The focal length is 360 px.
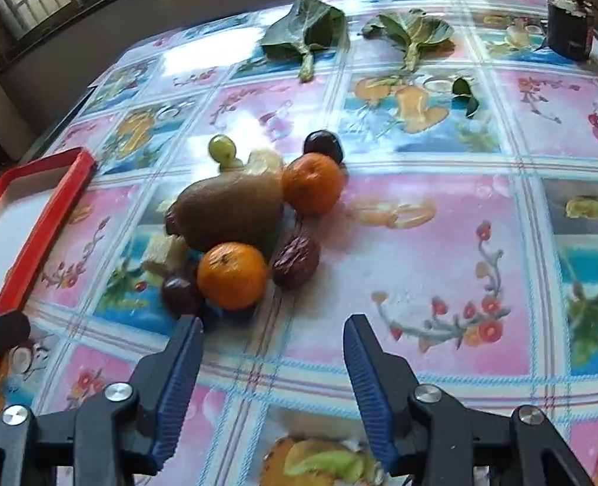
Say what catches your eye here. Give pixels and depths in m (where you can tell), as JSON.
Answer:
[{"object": "dark jar", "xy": [570, 23]}, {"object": "brown kiwi", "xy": [232, 211], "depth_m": 0.196}, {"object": "red-rimmed tray", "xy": [52, 211], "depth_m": 0.274}]

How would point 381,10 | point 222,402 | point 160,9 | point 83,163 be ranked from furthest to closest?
1. point 160,9
2. point 381,10
3. point 83,163
4. point 222,402

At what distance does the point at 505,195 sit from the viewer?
19.4 cm

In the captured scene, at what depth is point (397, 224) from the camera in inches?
8.03

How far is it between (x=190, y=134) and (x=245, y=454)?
0.918 ft

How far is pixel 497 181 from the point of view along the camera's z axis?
202 millimetres

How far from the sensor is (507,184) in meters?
0.20

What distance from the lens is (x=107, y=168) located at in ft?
1.11

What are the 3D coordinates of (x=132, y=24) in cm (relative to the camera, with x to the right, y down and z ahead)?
(-66.7, -89.9, 117.4)

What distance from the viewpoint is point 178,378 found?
0.09 metres

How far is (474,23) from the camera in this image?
33.3 cm

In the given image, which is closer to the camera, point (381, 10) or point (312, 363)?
point (312, 363)

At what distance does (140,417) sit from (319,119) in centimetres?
26.1

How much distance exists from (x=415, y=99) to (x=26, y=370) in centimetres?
37.4

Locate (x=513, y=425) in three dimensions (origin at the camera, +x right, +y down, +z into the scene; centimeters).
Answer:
(5.1, 4.3, 6.6)

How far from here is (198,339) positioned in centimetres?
10.7

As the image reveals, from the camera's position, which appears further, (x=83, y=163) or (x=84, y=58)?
(x=84, y=58)

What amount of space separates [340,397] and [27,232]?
0.35 metres
